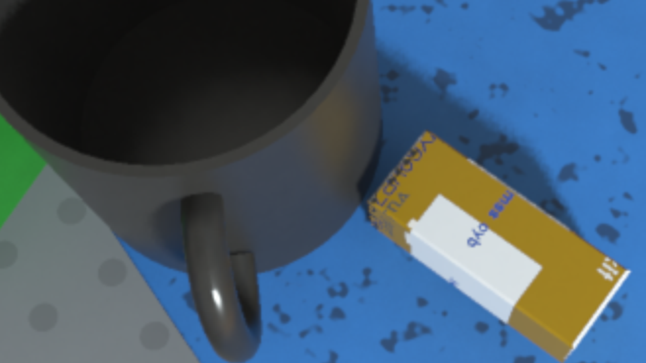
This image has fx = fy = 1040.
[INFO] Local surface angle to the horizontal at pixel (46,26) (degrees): 90
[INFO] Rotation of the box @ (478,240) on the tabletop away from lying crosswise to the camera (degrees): 39
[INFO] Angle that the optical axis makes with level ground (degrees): 70
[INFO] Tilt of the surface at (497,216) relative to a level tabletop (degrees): 0
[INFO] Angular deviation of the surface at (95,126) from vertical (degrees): 90
